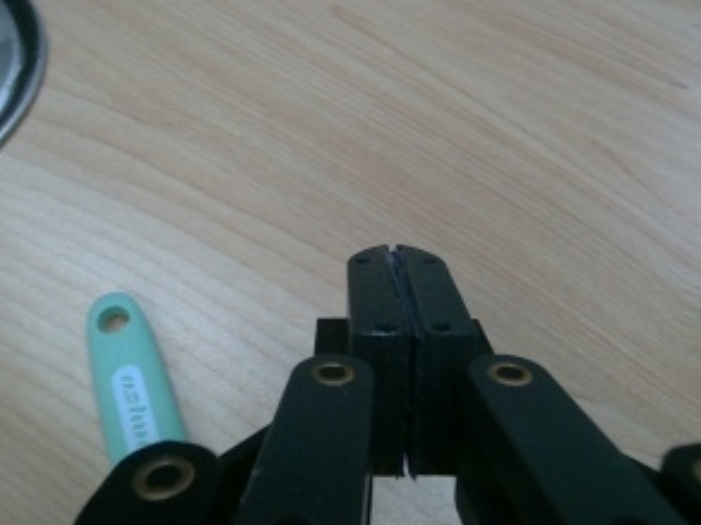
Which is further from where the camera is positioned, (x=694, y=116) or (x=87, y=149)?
(x=694, y=116)

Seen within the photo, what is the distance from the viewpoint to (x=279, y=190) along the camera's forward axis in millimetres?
167

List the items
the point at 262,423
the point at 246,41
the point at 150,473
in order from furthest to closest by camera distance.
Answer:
the point at 246,41 > the point at 262,423 > the point at 150,473

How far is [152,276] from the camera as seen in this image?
14.7cm

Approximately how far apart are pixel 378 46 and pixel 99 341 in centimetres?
14.9

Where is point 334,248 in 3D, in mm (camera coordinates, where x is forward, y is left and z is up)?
(160, 5, 4)

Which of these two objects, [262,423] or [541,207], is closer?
[262,423]

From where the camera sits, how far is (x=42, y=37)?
0.600ft

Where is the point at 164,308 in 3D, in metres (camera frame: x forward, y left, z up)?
(0.144, 0.052, -0.013)

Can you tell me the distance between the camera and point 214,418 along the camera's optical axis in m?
0.132

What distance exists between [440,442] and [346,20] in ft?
0.599

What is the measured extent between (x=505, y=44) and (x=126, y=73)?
150mm

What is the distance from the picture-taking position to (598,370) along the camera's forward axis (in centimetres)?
15.2

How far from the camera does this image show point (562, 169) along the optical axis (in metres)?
0.187

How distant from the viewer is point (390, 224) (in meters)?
0.167

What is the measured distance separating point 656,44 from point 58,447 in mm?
272

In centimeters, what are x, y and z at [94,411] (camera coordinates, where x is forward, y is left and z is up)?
(12.9, 6.4, -3.7)

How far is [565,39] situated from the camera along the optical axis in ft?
0.733

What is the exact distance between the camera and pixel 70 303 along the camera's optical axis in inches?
5.55

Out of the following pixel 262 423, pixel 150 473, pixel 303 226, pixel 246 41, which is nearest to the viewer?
pixel 150 473

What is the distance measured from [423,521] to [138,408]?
0.074m

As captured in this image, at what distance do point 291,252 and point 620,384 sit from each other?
0.339 feet

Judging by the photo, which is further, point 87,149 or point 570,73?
point 570,73
